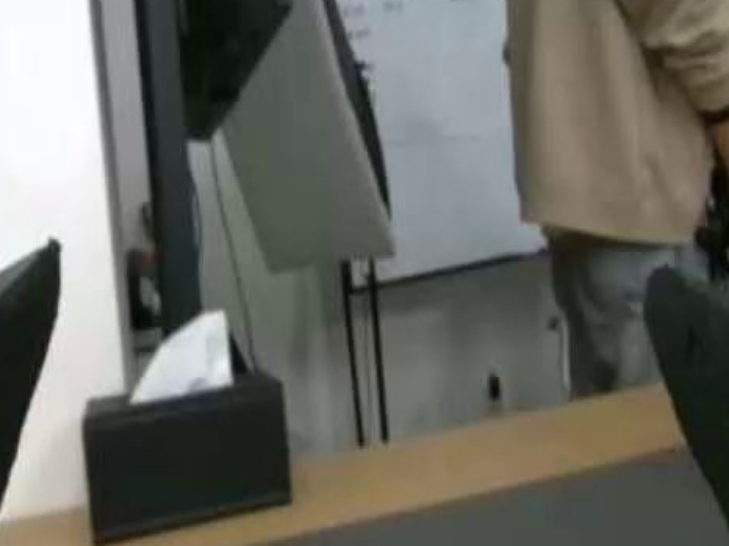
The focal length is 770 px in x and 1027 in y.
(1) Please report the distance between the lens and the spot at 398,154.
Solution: approx. 3.18m
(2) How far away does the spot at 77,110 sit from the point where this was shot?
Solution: approx. 0.84m
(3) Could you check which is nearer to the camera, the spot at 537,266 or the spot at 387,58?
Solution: the spot at 387,58
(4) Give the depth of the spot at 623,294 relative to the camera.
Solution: approx. 1.46m
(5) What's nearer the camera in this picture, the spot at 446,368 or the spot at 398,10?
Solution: the spot at 398,10
